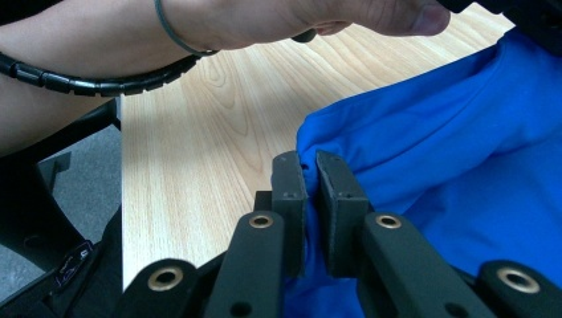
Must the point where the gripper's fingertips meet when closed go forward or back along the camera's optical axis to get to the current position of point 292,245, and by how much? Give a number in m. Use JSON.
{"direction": "back", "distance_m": 0.035}

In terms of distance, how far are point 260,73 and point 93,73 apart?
0.14 m

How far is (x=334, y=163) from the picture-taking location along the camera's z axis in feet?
0.30

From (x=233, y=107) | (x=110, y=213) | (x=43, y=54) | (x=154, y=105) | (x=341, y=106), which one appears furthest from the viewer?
(x=110, y=213)

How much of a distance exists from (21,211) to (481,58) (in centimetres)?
45.2

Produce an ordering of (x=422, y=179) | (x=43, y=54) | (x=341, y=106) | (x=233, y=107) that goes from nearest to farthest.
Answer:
(x=422, y=179)
(x=341, y=106)
(x=43, y=54)
(x=233, y=107)

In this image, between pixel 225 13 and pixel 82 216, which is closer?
pixel 225 13

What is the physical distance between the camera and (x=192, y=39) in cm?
15.8

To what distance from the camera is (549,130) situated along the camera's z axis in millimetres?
107

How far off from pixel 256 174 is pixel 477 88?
0.13 m

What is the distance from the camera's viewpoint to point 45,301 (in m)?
0.26

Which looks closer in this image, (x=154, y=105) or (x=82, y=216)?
(x=154, y=105)

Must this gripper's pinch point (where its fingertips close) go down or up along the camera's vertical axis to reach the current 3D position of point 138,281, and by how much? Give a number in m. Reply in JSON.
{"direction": "down", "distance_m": 0.017}

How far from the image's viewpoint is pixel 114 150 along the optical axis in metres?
1.22

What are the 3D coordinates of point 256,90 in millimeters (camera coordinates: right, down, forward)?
(-22, -61, 259)

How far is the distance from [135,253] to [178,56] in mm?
125

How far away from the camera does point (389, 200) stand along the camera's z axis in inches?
3.99

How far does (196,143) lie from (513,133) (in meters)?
0.20

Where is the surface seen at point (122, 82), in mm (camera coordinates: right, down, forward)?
(-102, -49, 185)

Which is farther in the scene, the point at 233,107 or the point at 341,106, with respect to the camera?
the point at 233,107

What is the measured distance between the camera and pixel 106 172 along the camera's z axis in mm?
1133

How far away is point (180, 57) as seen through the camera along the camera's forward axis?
18.4cm

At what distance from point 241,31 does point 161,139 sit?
133 millimetres

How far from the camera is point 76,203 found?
3.467 feet

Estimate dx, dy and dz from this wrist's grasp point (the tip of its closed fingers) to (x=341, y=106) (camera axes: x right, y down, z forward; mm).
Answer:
(16, -28, 7)

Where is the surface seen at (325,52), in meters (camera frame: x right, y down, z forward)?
(0.044, -0.103, 0.279)

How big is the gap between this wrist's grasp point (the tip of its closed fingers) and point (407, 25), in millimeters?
76
